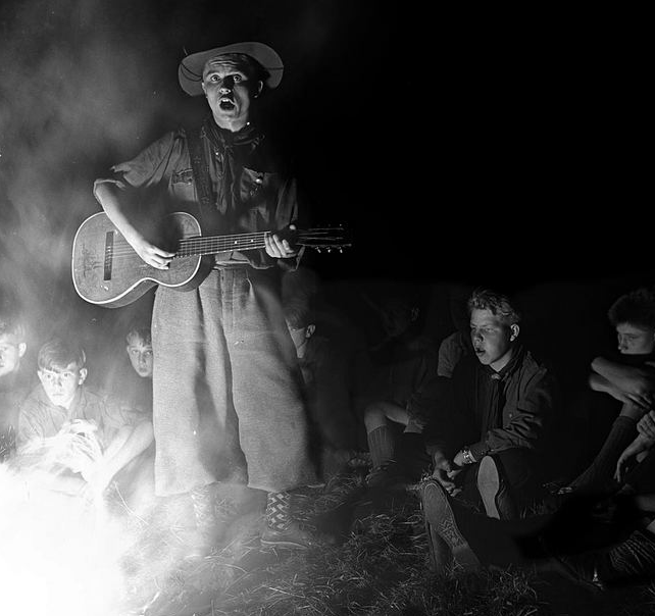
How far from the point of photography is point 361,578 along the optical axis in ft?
10.6

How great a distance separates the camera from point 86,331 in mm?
3446

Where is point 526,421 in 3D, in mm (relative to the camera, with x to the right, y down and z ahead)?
(740, 422, 3179)

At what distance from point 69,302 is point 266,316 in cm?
81

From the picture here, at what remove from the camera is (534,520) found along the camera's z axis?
316cm

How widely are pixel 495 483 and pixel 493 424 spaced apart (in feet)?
0.71

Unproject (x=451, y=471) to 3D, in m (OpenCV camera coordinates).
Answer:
(0.46, 0.61, 3.21)

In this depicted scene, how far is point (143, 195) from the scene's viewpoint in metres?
3.40

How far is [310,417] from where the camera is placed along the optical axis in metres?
3.28

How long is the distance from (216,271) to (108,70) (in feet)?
3.03

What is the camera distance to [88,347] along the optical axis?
11.3 ft

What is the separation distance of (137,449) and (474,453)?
4.29ft

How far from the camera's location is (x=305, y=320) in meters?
3.28

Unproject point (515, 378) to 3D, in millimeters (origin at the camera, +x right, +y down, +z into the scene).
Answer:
(700, 264, 3189)

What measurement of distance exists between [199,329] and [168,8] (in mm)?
1274

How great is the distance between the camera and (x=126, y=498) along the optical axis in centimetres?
340

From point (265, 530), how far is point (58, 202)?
5.04 ft

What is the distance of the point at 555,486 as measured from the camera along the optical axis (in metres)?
3.16
